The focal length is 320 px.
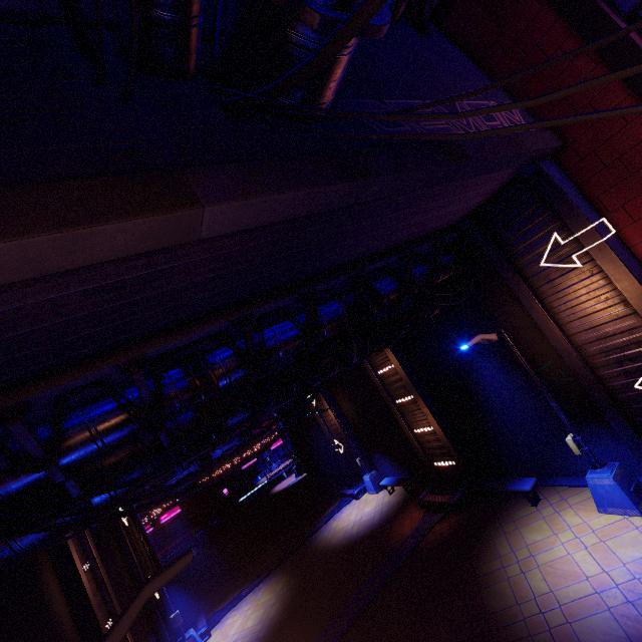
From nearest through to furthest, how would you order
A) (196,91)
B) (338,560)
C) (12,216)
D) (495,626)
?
(12,216) → (196,91) → (495,626) → (338,560)

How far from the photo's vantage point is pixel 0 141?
2.73 metres

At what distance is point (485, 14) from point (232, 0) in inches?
344

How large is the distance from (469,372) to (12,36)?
14.2 m

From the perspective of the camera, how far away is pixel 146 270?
357 centimetres

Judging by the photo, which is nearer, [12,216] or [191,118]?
[12,216]

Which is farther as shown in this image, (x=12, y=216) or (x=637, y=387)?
(x=637, y=387)

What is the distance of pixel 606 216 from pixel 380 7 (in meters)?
9.16

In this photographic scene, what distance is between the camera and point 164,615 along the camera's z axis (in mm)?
16109

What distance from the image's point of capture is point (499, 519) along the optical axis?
1144cm

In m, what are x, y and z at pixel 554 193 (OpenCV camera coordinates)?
(5.87, -3.22, 8.08)

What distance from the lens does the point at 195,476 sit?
19.9 ft

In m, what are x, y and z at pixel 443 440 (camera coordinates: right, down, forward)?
(5.50, 5.37, 14.38)

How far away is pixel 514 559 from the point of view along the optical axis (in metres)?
9.49

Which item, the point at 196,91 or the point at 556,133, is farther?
the point at 556,133

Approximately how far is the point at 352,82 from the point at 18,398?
7.12m

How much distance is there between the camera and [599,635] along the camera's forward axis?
6594 mm

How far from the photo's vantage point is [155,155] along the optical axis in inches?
129

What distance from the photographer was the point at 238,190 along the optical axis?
11.0 ft

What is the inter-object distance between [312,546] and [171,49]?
21.0m

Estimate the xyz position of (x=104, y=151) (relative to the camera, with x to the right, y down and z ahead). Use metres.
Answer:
(-2.07, -1.62, 3.07)

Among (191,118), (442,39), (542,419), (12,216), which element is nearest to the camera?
(12,216)

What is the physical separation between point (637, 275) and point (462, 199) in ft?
14.6
